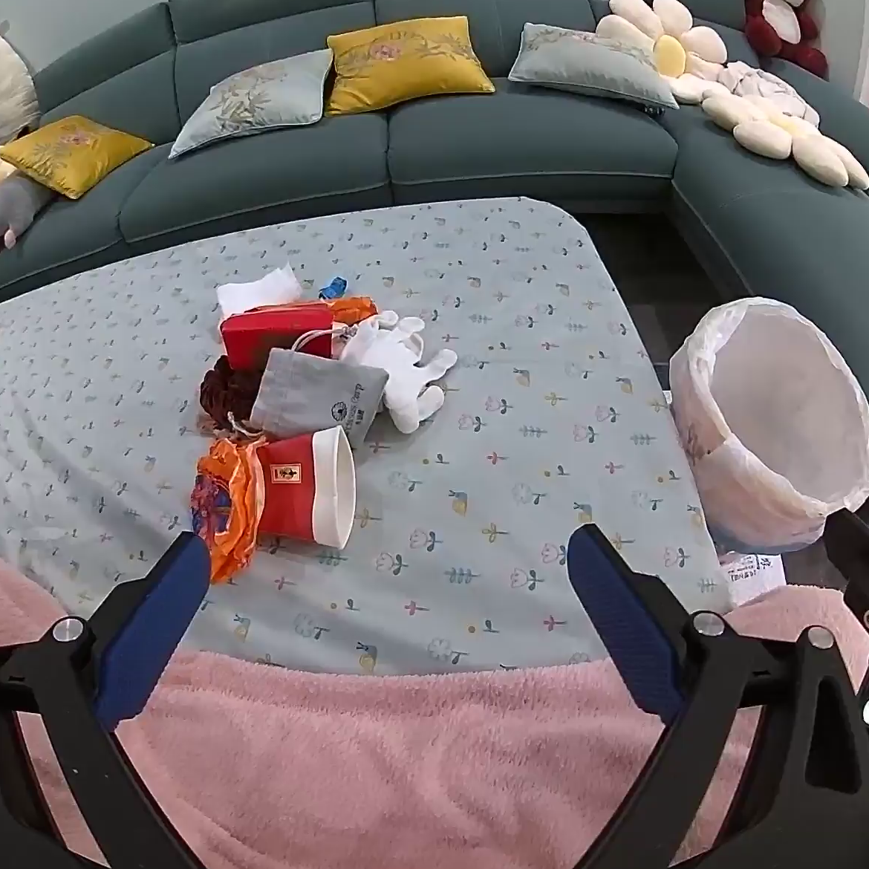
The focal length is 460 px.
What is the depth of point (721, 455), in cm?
29.7
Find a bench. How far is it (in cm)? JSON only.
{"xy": [532, 378], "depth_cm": 40.2}
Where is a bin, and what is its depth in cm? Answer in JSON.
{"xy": [778, 408], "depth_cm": 41.8}
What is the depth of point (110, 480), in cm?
40.0
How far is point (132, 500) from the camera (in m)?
0.383
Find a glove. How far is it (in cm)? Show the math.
Position in the image: (406, 363)
Edge pixels: (366, 319), (440, 406)
Apparent span = sqrt((440 - 366)^2 + (406 - 319)^2) = 114 px
Physical span ≈ 10.4 cm
Distance = focal length * physical span / apparent span = 460 * 10.4 / 114 = 42.0 cm
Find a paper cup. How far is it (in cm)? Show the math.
Position in the image: (310, 492)
Edge pixels: (304, 435), (308, 543)
Apparent span = sqrt((308 - 304)^2 + (543 - 435)^2) = 108 px
Physical span ≈ 8.2 cm
Distance = focal length * physical span / apparent span = 460 * 8.2 / 108 = 34.9 cm
